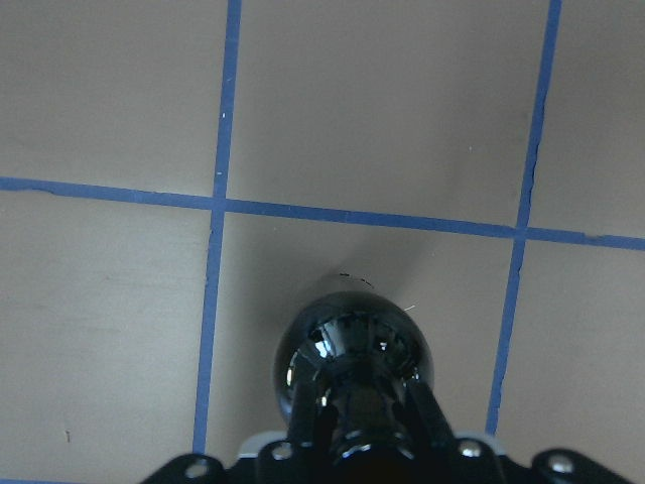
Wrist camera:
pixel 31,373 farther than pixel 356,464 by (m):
0.25
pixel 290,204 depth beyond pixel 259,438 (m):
0.24
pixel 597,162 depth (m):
0.38
